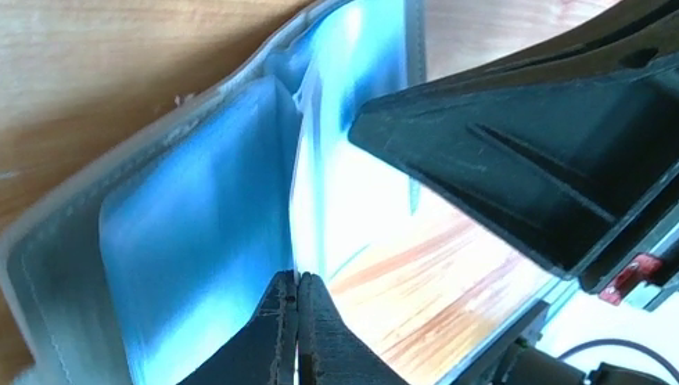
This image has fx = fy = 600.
Which of the spot at pixel (114, 252) and the spot at pixel (629, 7) is the camera farther from? Answer in a sentence.
That's the spot at pixel (629, 7).

What distance separates the spot at pixel (481, 21) from the camera? (in metres) Tell me briefly.
Somewhere near 0.259m.

depth from camera for the spot at pixel (589, 267)
(in metres) Tell me briefly.
Approximately 0.178m.

Which one is closer to the lens, the spot at pixel (374, 230) or the spot at pixel (35, 299), in this image? Tell me briefly.
Looks like the spot at pixel (35, 299).

Quick one: depth of the spot at pixel (56, 187)? (in metres) Answer in a sentence.
I'd estimate 0.120m.

Estimate, in the real 3D scene, the distance from the spot at pixel (629, 7) to the spot at pixel (589, 267). (in metres) Answer in a sentence.
I get 0.076m.

